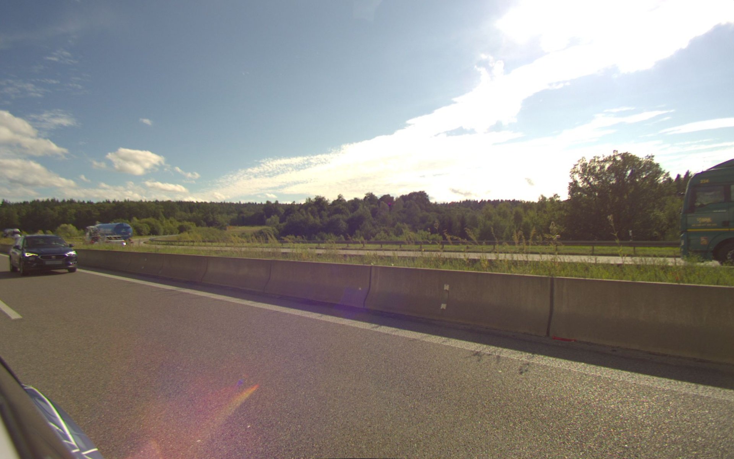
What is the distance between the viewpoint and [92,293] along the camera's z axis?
1047cm

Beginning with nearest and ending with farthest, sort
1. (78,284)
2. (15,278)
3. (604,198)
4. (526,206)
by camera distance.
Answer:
(78,284) < (15,278) < (604,198) < (526,206)

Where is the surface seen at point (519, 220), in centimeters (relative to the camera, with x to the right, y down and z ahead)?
(2678, -124, 6467)

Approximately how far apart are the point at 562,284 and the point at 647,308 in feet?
3.31

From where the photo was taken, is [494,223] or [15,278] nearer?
[15,278]

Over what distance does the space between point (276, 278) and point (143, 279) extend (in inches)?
279

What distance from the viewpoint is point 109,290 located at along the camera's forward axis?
36.5ft

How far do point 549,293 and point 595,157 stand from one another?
64.8 m

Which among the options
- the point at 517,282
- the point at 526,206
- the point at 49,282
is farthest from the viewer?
the point at 526,206

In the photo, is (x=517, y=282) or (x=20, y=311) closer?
(x=517, y=282)

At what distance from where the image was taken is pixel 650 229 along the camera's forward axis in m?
50.8

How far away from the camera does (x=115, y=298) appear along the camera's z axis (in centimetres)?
952

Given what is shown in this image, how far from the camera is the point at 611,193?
52362 millimetres

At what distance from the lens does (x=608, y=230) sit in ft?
170

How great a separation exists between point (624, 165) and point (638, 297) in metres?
59.9

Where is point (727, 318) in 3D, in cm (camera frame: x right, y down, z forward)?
(416, 100, 434)

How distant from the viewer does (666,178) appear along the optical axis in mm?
52386

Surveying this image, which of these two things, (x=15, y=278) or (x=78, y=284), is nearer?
(x=78, y=284)

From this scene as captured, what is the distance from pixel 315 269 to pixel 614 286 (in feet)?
19.4

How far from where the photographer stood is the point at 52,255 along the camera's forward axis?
644 inches

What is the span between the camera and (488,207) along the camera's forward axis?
78.9 metres

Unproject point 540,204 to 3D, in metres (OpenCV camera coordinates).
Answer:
(36.19, -4.56, 77.10)

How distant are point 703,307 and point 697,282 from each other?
2.04 feet
